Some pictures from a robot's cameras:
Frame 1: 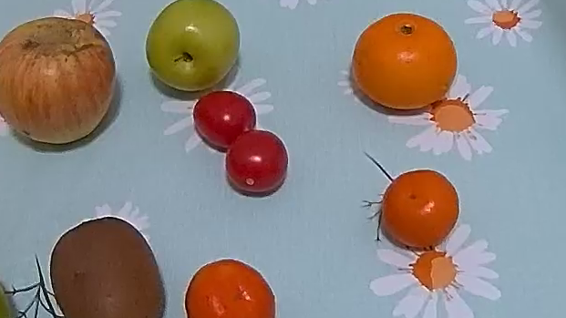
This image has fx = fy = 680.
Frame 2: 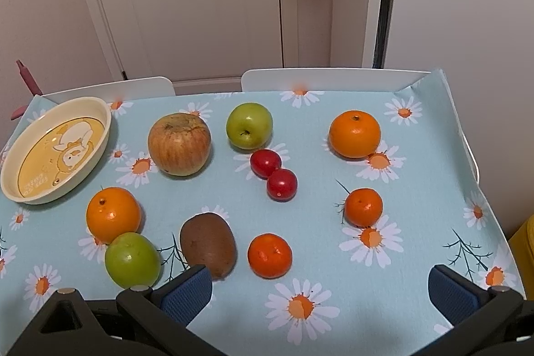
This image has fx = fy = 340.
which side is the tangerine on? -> right
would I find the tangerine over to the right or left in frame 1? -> right
